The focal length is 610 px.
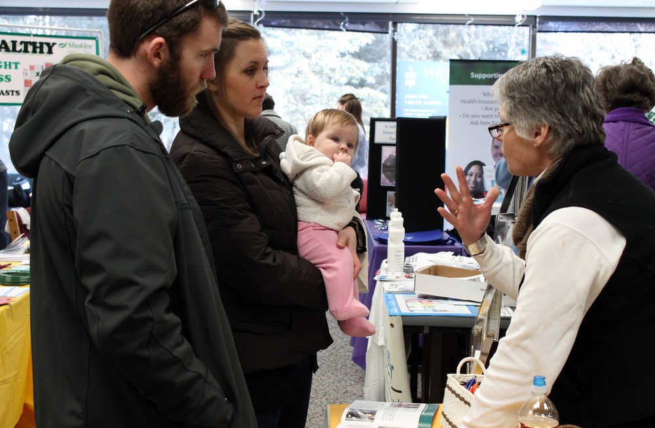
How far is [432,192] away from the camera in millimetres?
3725

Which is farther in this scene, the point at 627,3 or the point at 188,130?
the point at 627,3

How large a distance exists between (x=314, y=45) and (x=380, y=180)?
159 inches

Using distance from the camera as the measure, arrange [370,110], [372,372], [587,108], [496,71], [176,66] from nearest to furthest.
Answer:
[176,66], [587,108], [372,372], [496,71], [370,110]

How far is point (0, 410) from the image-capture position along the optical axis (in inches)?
86.7

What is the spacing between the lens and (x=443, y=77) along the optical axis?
789cm

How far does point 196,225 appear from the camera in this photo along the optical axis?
1.08 metres

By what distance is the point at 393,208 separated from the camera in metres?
4.35

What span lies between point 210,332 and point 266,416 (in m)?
0.58

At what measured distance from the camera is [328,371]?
3.82 meters

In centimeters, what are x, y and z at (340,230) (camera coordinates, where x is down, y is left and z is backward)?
(5, -4, -176)

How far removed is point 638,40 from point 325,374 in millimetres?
6946

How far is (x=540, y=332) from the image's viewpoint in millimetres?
1173

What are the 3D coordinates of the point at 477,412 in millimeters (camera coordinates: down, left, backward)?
(409, -310, -1252)

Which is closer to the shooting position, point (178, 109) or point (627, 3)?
point (178, 109)

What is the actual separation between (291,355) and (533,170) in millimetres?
735

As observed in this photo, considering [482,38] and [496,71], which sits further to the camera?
[482,38]

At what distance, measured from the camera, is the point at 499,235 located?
250 cm

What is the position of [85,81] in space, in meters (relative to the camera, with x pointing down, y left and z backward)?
(-0.22, 0.40, -1.00)

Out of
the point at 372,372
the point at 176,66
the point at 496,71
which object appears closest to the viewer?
the point at 176,66

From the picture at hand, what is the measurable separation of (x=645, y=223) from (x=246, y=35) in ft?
3.37

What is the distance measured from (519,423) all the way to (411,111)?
22.9ft

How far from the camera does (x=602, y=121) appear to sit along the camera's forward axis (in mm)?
1354
